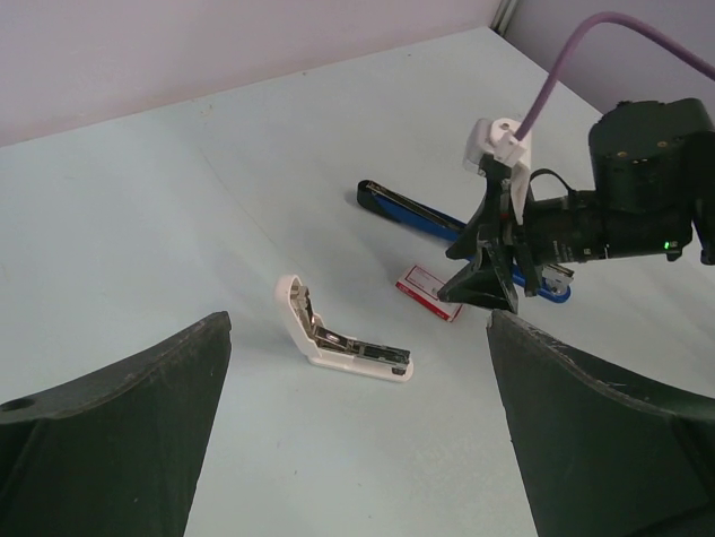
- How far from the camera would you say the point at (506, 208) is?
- Approx. 14.2 inches
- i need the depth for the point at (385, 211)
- Approx. 21.7 inches
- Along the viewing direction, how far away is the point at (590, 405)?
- Approx. 3.4 inches
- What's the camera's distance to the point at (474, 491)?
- Approx. 15.7 inches
